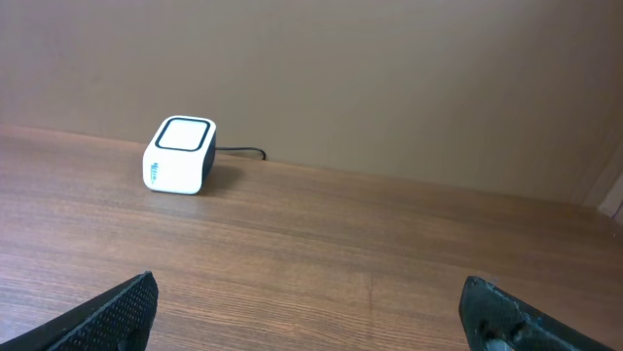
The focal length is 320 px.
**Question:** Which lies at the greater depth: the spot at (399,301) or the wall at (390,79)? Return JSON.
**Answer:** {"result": "wall at (390,79)"}

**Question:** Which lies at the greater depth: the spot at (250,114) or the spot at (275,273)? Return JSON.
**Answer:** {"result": "spot at (250,114)"}

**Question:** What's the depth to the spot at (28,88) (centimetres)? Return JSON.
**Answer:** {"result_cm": 62.1}

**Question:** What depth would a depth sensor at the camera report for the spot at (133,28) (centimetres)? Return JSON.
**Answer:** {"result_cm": 55.5}

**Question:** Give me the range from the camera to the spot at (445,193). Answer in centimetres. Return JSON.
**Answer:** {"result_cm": 59.9}

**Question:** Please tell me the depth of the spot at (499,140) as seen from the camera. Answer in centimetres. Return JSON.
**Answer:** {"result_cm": 58.8}

